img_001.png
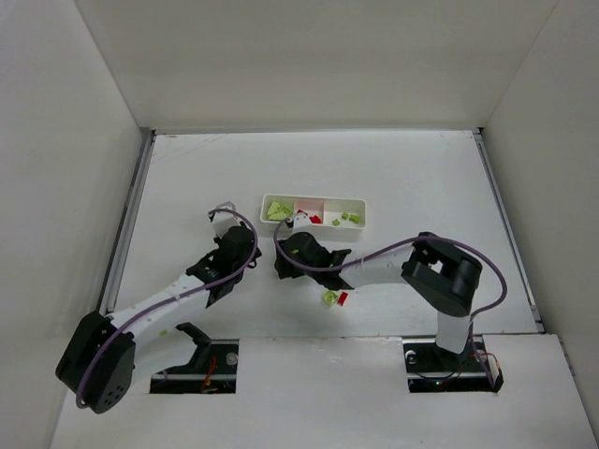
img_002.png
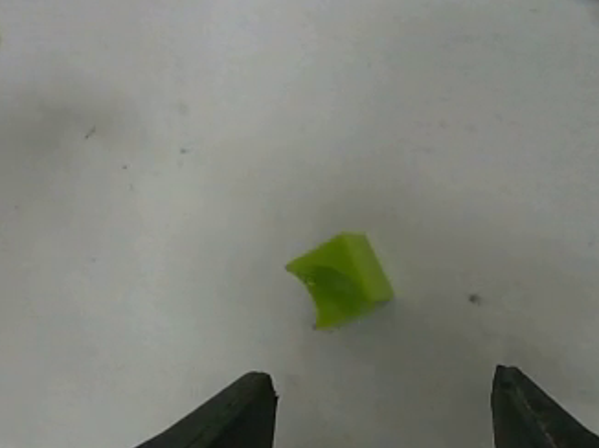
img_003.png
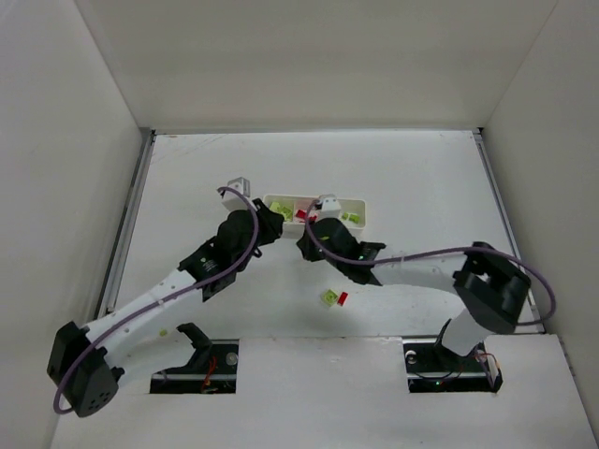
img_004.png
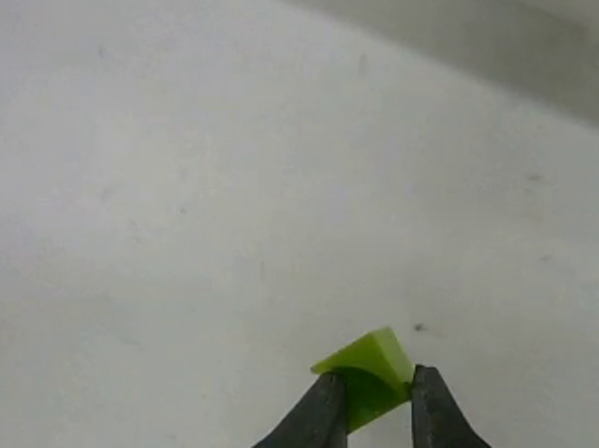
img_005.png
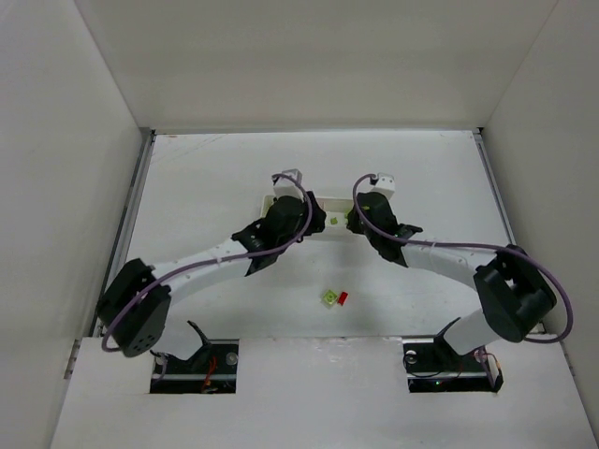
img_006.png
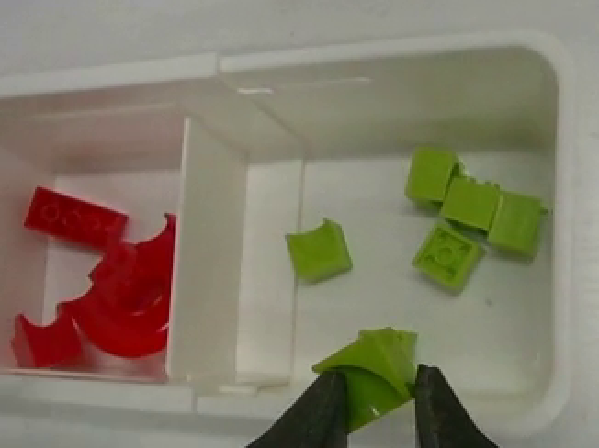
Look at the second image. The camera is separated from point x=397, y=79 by six inches.
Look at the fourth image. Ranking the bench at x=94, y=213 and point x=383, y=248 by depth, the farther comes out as the bench at x=94, y=213.
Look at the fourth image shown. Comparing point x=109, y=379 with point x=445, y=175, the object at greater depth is point x=109, y=379.
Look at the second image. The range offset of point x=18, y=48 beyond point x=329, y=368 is two inches.
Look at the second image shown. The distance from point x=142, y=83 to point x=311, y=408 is four inches.
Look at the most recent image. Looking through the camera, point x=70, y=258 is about twelve inches away.
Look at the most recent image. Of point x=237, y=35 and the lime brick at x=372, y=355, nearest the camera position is the lime brick at x=372, y=355.
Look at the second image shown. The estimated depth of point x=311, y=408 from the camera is seven inches.
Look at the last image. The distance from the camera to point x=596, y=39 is nine inches.
